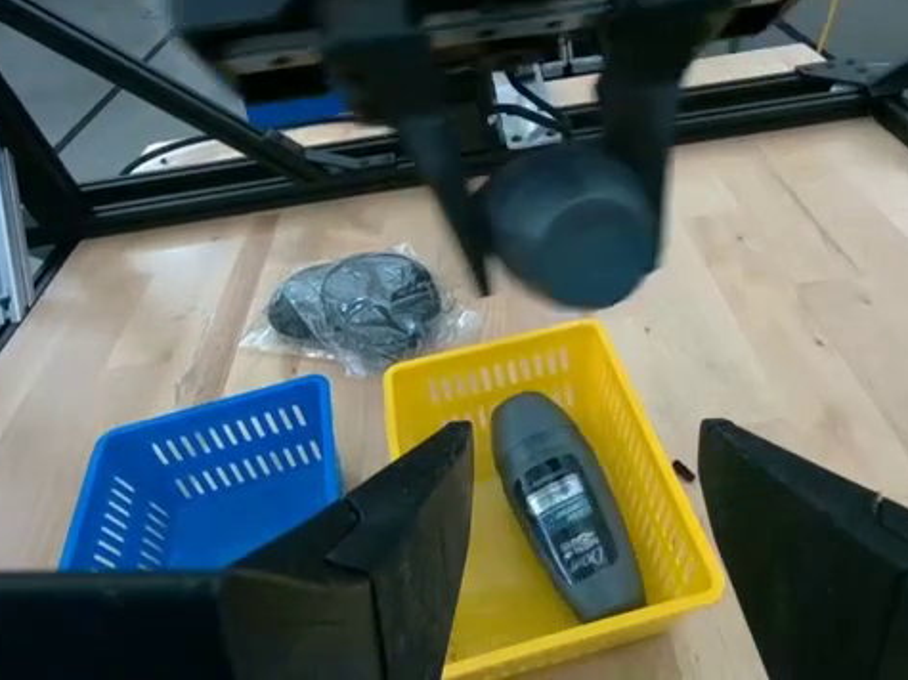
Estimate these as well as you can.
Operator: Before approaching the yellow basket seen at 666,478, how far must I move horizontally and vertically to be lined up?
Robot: right: 4.6 centimetres / down: 8.4 centimetres
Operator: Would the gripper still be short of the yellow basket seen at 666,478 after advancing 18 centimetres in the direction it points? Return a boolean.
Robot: false
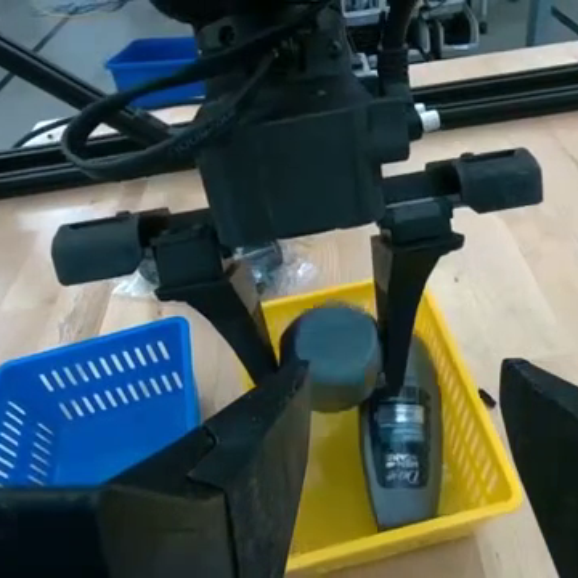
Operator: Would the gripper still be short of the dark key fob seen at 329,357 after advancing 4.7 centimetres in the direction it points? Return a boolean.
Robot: true
